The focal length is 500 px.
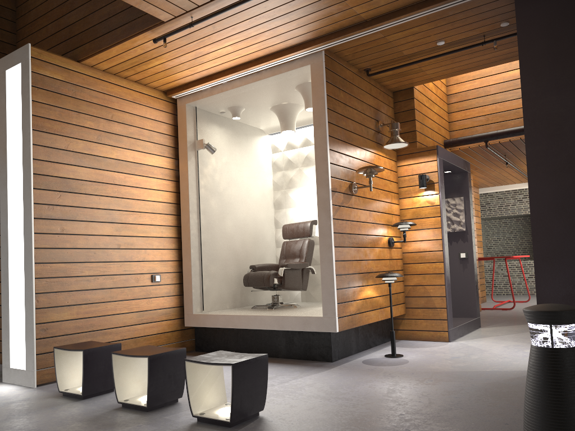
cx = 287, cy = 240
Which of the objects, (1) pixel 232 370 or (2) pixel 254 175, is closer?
(1) pixel 232 370

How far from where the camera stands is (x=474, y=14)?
431cm

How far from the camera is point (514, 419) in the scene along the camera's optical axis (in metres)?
2.90

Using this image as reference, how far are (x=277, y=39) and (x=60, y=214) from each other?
2.60 metres

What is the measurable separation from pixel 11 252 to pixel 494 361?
4.57m

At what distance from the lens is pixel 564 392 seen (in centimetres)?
241

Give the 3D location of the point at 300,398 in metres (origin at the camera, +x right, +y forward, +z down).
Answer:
(0.09, 3.58, 1.14)

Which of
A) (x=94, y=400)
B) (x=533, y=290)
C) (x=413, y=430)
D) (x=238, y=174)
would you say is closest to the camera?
(x=413, y=430)

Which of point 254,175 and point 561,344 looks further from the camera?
point 254,175

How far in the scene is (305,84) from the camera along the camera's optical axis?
534 centimetres

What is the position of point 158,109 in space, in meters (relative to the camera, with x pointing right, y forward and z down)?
(-1.49, 5.73, -1.51)

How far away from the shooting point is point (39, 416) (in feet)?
11.3

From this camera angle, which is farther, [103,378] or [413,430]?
[103,378]

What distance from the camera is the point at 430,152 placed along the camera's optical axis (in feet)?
19.4

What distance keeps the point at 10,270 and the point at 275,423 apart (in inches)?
121

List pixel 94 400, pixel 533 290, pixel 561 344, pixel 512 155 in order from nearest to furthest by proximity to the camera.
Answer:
pixel 561 344
pixel 94 400
pixel 512 155
pixel 533 290

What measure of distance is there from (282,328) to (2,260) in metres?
2.74

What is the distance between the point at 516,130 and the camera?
6378 mm

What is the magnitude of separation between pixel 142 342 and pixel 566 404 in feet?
13.5

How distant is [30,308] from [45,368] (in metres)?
0.55

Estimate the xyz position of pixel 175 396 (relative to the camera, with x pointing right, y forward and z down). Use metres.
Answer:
(-0.81, 3.59, 1.13)

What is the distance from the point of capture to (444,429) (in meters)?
2.79

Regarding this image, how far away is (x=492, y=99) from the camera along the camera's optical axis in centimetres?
686
